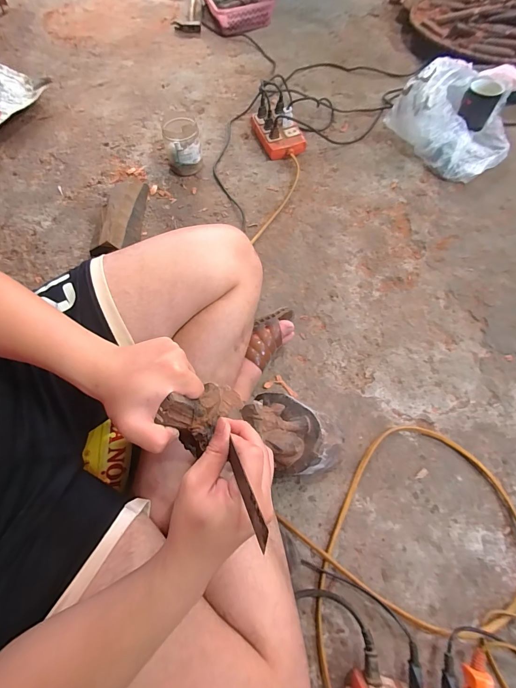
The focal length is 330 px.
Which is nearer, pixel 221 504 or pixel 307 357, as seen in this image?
pixel 221 504

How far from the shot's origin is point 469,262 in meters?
0.739

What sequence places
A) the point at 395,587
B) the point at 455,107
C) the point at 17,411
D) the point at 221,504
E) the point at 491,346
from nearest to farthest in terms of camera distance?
1. the point at 221,504
2. the point at 17,411
3. the point at 395,587
4. the point at 491,346
5. the point at 455,107

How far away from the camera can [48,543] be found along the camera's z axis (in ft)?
1.161

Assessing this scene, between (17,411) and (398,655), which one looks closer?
(17,411)

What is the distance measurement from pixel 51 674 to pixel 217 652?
0.143 m

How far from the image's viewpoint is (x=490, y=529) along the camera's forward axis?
558 mm

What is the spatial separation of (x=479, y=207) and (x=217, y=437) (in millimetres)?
840

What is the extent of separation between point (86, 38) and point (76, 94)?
286 mm

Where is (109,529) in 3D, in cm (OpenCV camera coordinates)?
(-17.7, 21.5, 39.1)

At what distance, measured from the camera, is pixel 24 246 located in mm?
727

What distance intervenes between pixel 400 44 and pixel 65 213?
1177 mm

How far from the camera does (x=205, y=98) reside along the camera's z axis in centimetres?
94.9

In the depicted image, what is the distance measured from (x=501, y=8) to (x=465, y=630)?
4.949 feet

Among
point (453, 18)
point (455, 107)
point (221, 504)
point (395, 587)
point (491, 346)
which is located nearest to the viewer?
point (221, 504)

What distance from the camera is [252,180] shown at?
83.7cm

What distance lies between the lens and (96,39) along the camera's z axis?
102.9 cm

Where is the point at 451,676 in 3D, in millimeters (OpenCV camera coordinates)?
(238, 413, 461)

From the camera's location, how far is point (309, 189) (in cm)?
82.3

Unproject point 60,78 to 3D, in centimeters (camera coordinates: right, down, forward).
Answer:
(-63.4, -85.4, 94.5)

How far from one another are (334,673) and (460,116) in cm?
113.5

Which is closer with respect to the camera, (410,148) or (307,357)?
(307,357)

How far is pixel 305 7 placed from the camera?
3.654ft
